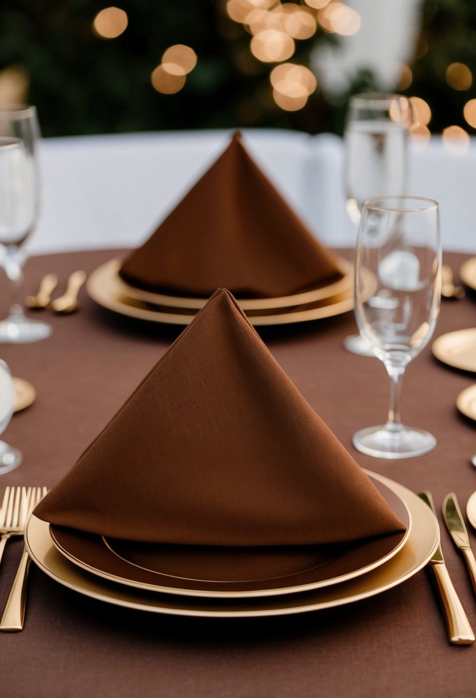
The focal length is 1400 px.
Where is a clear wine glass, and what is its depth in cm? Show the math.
Location: (397, 305)
Opposite edges: (393, 458), (401, 196)
Span in the image = √((401 - 393)² + (458 - 196)²) = 262 px
Physical span ≈ 24.9 cm
Depth = focal length × physical span / span in the image = 1400 × 24.9 / 262 = 133.1 cm
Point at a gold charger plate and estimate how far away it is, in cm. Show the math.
Location: (248, 605)
Opposite edges: (47, 574), (427, 561)
Span in the image = √((427 - 47)² + (574 - 561)²) = 380 px
Physical span ≈ 27.9 cm
Depth = focal length × physical span / span in the image = 1400 × 27.9 / 380 = 102.8 cm
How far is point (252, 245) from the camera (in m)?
1.713
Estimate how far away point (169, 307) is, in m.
1.711
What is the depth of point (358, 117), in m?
1.926
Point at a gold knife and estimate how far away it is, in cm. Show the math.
Location: (449, 594)
Opposite edges: (421, 492), (463, 644)
Span in the image = √((463 - 421)² + (644 - 492)²) = 158 px
Physical span ≈ 11.7 cm
Depth = focal length × physical span / span in the image = 1400 × 11.7 / 158 = 103.7 cm
